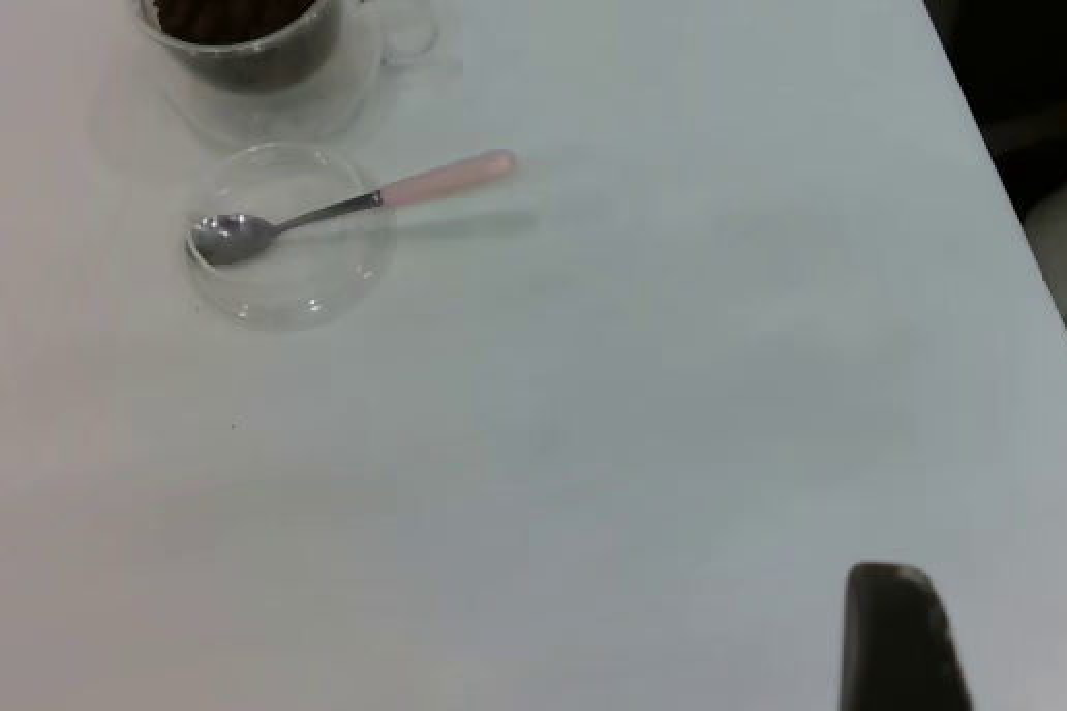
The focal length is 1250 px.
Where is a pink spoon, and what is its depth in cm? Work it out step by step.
Location: (222, 236)
Edge pixels: (195, 246), (509, 172)
Apparent span = √((509 - 195)² + (246 - 172)²) = 323 px
True span ≈ 14.1 cm
Distance = focal length · true span / apparent span = 1250 · 14.1 / 323 = 54.6 cm
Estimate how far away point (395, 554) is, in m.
0.483
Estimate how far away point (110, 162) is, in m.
0.582
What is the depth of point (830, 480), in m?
0.492
